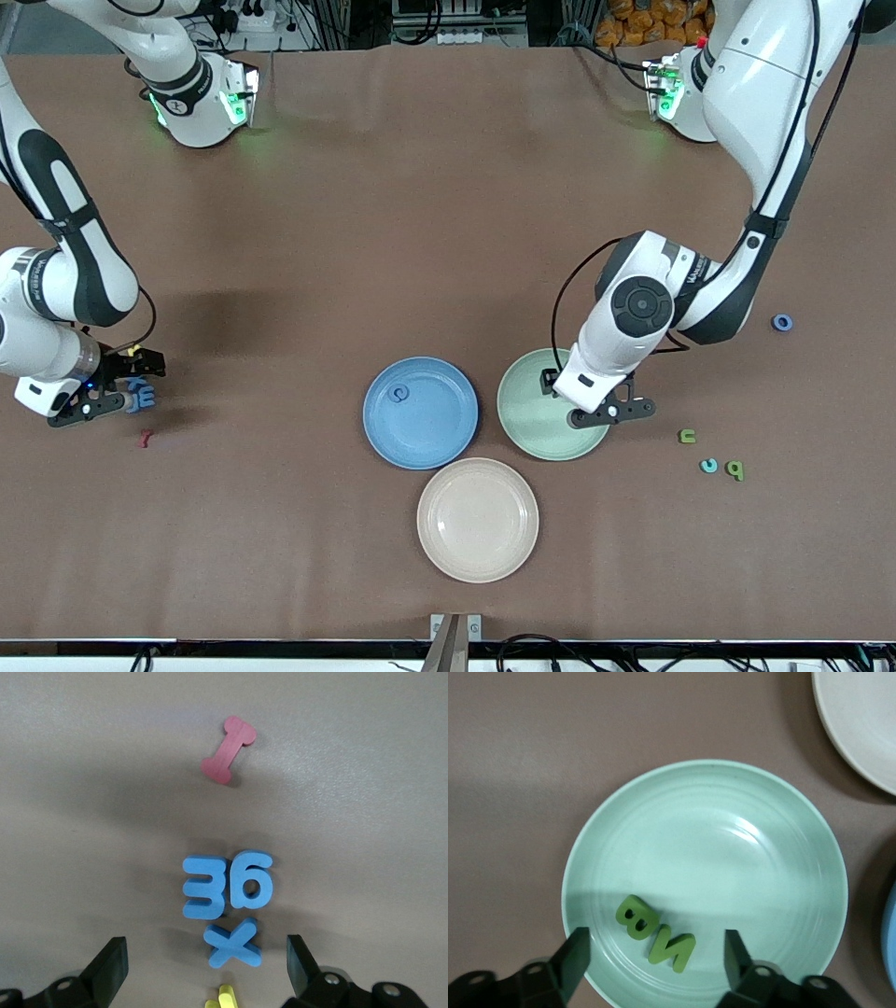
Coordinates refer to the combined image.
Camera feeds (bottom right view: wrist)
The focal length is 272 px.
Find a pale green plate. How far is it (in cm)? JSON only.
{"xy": [798, 841], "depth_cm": 19.5}
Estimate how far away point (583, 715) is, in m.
0.192
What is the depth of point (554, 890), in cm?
20.8
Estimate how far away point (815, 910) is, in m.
0.201
